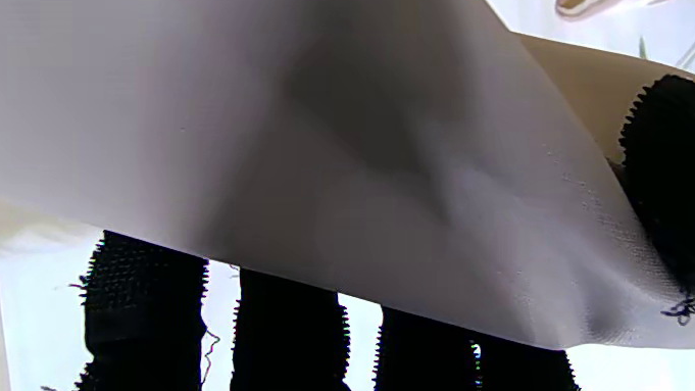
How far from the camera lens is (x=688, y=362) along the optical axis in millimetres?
1007

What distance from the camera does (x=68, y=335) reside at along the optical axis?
0.449m

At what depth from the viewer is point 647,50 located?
2.738 ft

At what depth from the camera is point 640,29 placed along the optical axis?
0.800m

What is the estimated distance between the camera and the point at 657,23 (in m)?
0.813

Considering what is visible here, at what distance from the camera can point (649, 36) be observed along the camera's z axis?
818mm
